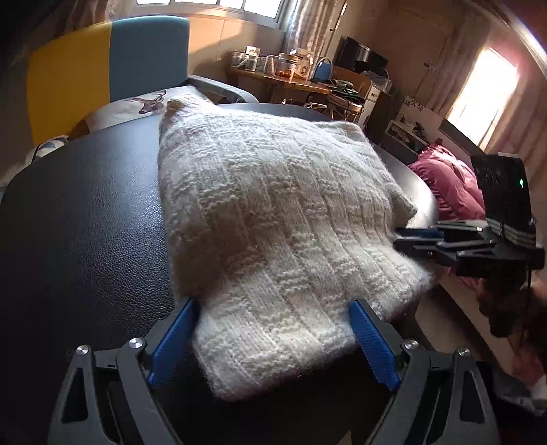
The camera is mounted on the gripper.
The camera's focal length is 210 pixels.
Of the point at column 427, row 309 and the point at column 305, row 335, which sits deeper in the scene? The point at column 427, row 309.
Of the point at column 139, row 328 and the point at column 171, row 147, which sits deeper in the scene? The point at column 171, row 147.
Of the point at column 360, row 276 and the point at column 273, row 331, which sits deeper in the scene? The point at column 360, row 276.
Quick one: depth of the point at column 401, row 261? No need to be exact. Approximately 140 millimeters.
What's the spatial distance between the point at column 305, row 335 and the point at column 401, row 261? No need to be exact. Approximately 99 millimeters.
